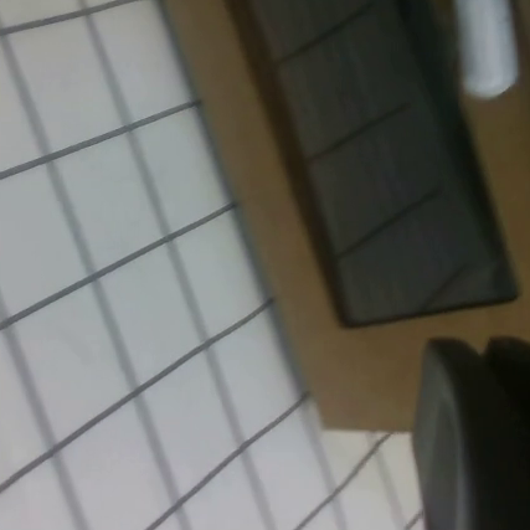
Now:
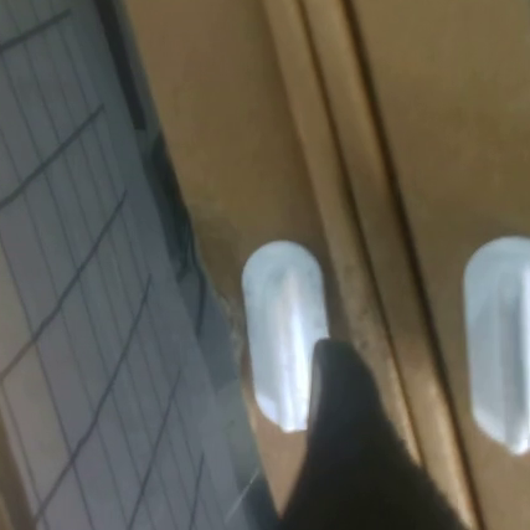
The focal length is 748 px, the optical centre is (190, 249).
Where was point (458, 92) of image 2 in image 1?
out of view
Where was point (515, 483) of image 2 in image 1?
out of view
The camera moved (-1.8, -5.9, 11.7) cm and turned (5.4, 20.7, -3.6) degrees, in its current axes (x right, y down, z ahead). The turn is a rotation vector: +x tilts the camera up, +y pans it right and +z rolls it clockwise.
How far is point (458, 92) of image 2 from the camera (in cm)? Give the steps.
In image 1: out of view, so can't triangulate
Depth by eye ≈ 12.7 cm
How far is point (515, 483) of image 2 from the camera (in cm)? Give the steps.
In image 1: out of view, so can't triangulate
Depth by eye ≈ 14.4 cm
